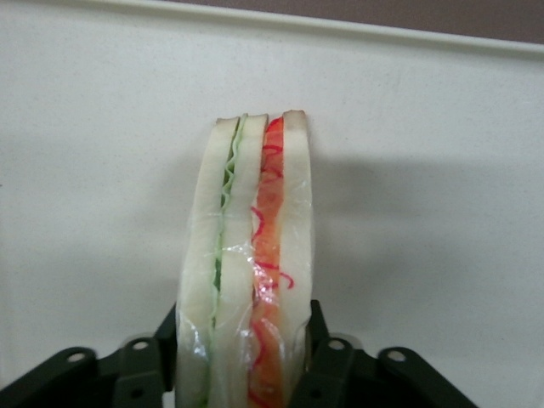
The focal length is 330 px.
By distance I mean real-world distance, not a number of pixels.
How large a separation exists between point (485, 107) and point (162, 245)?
0.627 ft

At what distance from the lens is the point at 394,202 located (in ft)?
0.60

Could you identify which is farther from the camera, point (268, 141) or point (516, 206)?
point (516, 206)

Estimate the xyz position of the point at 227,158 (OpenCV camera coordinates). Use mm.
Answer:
(-21, -23, 150)

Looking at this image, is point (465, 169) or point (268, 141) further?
point (465, 169)

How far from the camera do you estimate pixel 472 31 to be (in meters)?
0.16

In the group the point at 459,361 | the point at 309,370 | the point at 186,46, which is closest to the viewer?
the point at 309,370

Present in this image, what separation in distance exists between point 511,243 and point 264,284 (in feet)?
0.52

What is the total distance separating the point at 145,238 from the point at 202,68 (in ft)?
0.33

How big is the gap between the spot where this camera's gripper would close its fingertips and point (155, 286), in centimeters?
7.1

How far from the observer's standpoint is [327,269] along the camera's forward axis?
0.638ft

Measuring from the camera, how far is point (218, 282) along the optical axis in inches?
4.71

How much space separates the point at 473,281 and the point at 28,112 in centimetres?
26.7

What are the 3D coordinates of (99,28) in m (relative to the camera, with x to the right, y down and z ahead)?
(-0.086, -0.089, 0.162)

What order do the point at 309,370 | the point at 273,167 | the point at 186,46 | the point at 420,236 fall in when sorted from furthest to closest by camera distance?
the point at 420,236 → the point at 186,46 → the point at 273,167 → the point at 309,370

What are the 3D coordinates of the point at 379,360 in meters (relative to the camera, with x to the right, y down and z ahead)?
(0.035, 0.051, 0.110)

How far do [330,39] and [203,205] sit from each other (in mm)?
103

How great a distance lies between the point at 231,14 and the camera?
0.525 feet

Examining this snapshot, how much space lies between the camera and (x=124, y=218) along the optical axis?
0.19 meters

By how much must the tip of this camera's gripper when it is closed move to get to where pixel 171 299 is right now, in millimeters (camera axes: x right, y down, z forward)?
(-51, 4, 39)

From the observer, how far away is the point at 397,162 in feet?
0.58

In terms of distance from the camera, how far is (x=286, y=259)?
0.400 feet

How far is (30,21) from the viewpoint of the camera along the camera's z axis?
0.532ft

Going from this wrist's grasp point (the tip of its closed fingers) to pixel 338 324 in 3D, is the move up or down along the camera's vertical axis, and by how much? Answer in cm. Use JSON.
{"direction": "down", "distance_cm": 2.0}

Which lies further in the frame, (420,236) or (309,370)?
(420,236)

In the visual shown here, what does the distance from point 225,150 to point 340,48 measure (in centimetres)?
7.7

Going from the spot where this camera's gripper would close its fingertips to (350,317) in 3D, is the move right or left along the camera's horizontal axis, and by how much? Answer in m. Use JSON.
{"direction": "right", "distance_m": 0.059}
